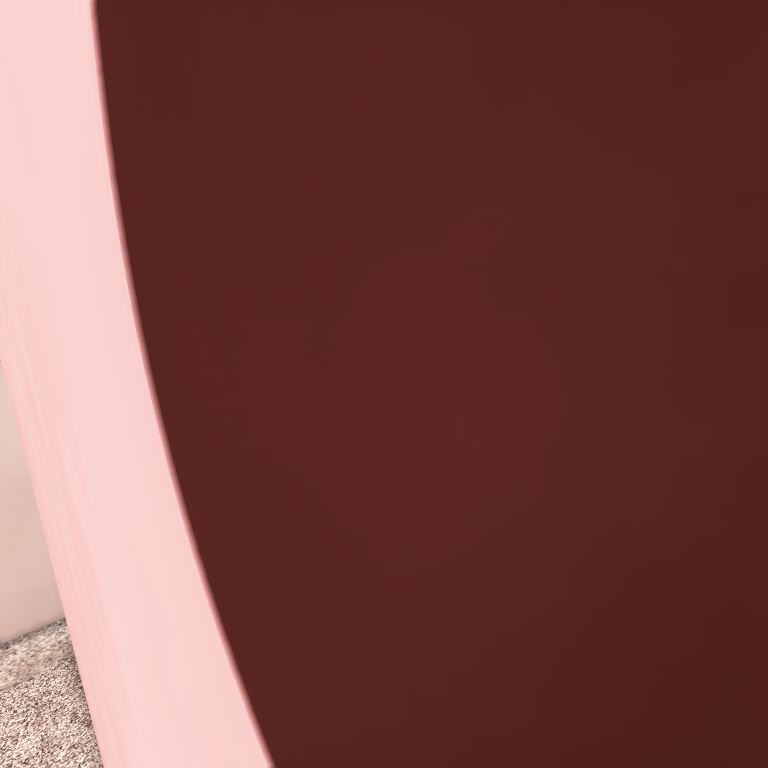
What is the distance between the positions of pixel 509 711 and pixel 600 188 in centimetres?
21.5

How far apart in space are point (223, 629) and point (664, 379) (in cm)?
59.5

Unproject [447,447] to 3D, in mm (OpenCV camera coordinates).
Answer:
(28, 28, 212)

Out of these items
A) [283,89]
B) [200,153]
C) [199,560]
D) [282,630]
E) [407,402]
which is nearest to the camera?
[407,402]

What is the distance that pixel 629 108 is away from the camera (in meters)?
0.130

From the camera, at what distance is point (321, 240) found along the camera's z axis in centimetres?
25.6

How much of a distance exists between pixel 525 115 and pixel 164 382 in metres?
0.515

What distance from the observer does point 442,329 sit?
20.0cm

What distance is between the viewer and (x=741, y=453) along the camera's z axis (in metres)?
0.126

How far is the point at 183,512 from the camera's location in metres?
0.618

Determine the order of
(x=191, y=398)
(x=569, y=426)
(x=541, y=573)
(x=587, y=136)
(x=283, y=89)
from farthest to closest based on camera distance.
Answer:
(x=191, y=398) → (x=283, y=89) → (x=541, y=573) → (x=569, y=426) → (x=587, y=136)

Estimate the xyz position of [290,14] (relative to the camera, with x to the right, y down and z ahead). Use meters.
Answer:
(-0.046, -0.182, 0.238)

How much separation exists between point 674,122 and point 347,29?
15.1 centimetres

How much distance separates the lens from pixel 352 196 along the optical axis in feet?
0.750

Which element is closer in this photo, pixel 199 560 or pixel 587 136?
pixel 587 136

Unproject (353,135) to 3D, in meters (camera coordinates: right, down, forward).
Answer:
(-0.014, -0.113, 0.219)

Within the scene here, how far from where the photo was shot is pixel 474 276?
0.182 metres

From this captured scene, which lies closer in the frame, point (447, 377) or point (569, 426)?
point (569, 426)

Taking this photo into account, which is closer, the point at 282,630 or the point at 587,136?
the point at 587,136

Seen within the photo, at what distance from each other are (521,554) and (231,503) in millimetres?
338

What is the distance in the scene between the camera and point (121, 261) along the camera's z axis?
0.017 m

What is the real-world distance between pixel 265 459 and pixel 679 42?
335mm

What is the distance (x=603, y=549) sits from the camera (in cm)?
16.2
